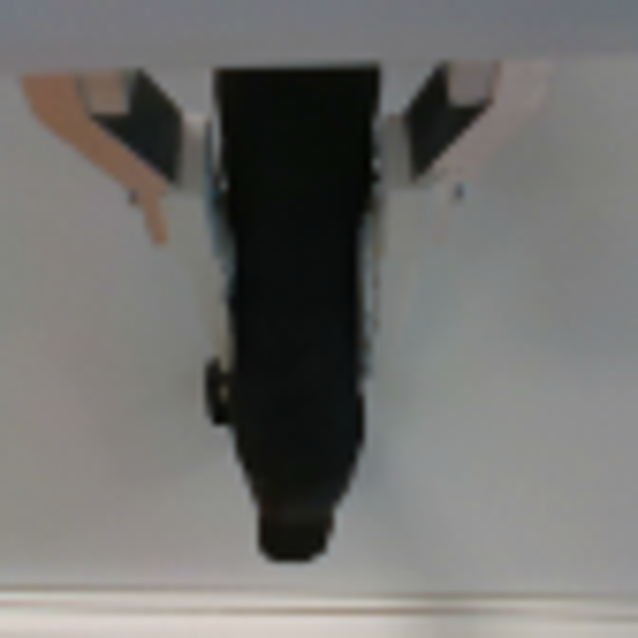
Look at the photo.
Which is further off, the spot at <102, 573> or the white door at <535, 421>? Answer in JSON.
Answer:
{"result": "spot at <102, 573>"}
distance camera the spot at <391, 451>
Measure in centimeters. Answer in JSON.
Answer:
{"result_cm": 30.4}
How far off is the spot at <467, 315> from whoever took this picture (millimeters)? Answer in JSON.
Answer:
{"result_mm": 273}
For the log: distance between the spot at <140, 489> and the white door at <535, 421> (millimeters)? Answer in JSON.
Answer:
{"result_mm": 152}
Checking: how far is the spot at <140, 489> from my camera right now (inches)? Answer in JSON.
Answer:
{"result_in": 12.2}
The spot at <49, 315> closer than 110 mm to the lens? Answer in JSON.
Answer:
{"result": false}
